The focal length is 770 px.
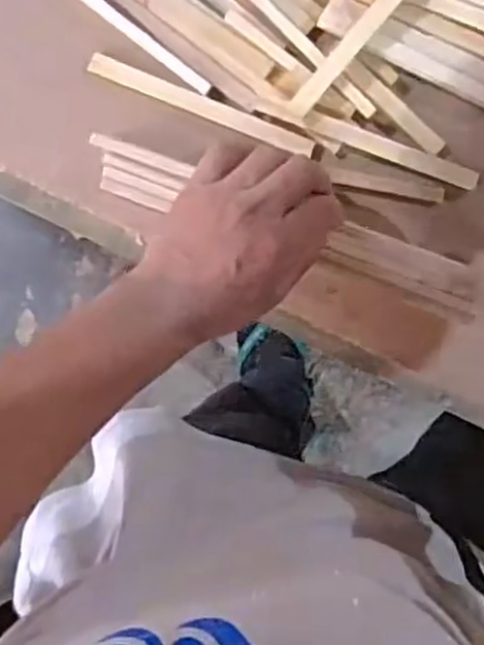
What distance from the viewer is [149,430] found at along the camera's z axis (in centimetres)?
57.3

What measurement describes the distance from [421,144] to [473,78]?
5.7 centimetres

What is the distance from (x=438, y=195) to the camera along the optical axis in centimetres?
52.9

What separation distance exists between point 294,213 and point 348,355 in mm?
150

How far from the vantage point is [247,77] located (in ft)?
1.707

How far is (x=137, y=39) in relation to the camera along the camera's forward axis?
0.529 metres

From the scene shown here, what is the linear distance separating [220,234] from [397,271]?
14.5 centimetres

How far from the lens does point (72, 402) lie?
1.390 feet

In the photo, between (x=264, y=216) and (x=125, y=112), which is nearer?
(x=264, y=216)

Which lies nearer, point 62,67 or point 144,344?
point 144,344

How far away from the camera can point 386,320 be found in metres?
0.554

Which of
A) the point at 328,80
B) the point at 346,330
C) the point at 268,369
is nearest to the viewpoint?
the point at 328,80

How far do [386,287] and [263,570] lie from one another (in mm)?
241

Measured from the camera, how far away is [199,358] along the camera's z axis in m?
1.353

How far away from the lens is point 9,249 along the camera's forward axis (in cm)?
139.7

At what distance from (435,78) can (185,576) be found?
358 mm

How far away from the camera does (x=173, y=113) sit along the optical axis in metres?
0.528

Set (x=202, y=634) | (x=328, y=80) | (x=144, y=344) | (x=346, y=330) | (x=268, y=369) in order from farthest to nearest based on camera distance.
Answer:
(x=268, y=369)
(x=346, y=330)
(x=328, y=80)
(x=144, y=344)
(x=202, y=634)

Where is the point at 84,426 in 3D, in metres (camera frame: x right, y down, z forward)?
(-0.085, 0.056, 0.431)

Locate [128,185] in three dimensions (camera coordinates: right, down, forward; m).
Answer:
(-0.079, -0.096, 0.538)

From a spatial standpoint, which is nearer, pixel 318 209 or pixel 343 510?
pixel 318 209

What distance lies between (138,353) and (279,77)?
219 millimetres

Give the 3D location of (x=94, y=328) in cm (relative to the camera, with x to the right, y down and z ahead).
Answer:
(-8.1, 0.3, 43.2)
